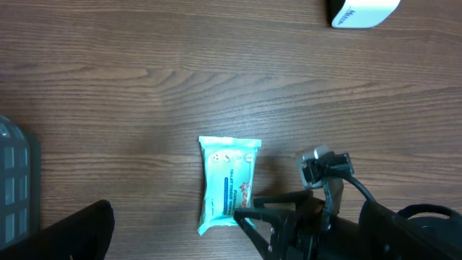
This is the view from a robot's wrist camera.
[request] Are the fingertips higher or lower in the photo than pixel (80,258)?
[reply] Higher.
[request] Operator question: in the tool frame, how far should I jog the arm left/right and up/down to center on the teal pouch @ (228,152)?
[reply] Left: 0.006m and down: 0.099m.
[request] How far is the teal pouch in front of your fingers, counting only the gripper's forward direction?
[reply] 0.209m.
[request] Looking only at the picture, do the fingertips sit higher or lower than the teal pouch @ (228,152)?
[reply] Lower.
